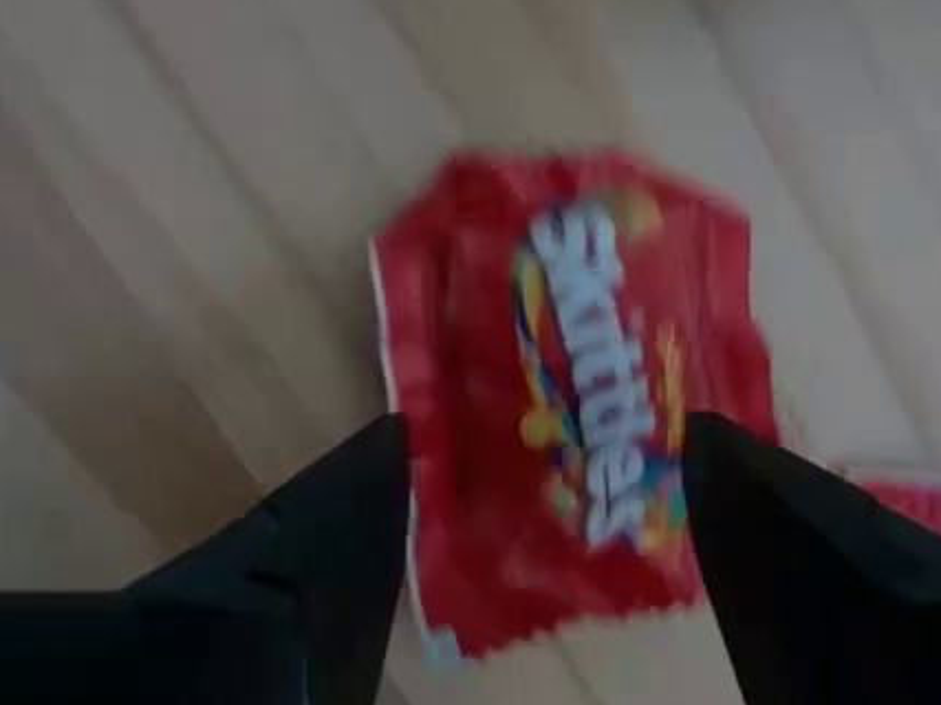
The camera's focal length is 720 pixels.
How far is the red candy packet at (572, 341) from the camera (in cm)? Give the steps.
Actual size ≈ 7.9 cm
Opposite edges: (551, 154), (605, 616)
Size in pixels = √((605 - 551)² + (616 - 154)²) = 465 px
Depth = focal length × actual size / size in pixels = 720 × 7.9 / 465 = 12.2 cm
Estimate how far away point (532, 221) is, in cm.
11.8
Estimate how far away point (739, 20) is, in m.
0.142
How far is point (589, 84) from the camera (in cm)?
13.4
